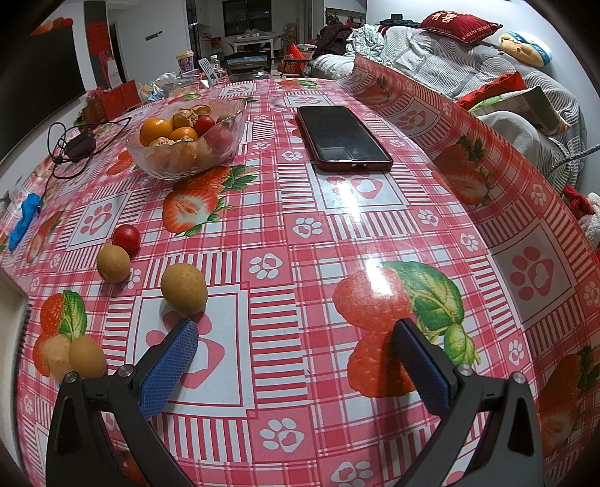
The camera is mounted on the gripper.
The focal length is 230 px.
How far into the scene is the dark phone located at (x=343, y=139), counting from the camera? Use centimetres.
Roughly 20.8 centimetres from the viewpoint.
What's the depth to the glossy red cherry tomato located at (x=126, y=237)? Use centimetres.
13.0 centimetres or so.
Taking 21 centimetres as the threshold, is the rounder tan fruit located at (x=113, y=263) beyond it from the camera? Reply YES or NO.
NO
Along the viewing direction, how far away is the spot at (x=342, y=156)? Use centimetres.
18.7 centimetres.
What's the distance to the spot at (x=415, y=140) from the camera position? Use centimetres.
22.5 centimetres from the camera.
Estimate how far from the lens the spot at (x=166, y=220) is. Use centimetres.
That's 15.7 centimetres.
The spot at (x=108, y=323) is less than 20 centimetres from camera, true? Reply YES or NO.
YES
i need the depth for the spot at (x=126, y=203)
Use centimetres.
Maybe 17.4 centimetres.
